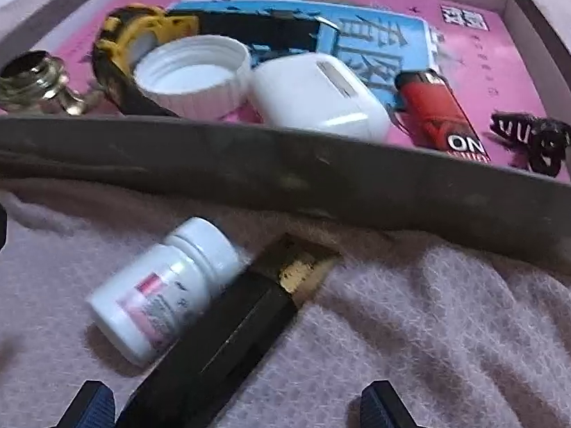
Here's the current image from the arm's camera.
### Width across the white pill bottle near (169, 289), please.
2.5 cm.

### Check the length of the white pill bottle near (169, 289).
4.9 cm.

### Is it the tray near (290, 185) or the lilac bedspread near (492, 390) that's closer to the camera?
The lilac bedspread.

